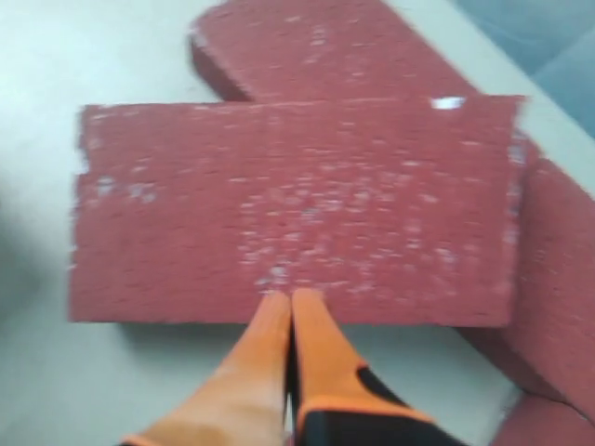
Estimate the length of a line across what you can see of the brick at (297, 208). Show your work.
Actual span ≈ 22.5 cm
Edges: (78, 206), (514, 211)
Span in the image = √((514 − 78)² + (211 − 206)²) = 436 px
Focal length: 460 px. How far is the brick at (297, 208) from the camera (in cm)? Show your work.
Depth = focal length × actual span / span in the image = 460 × 22.5 / 436 = 23.7 cm
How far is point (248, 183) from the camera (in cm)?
23.6
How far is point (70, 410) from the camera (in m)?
0.285
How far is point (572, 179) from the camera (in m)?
0.310
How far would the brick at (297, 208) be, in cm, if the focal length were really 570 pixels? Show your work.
Depth = focal length × actual span / span in the image = 570 × 22.5 / 436 = 29.4 cm
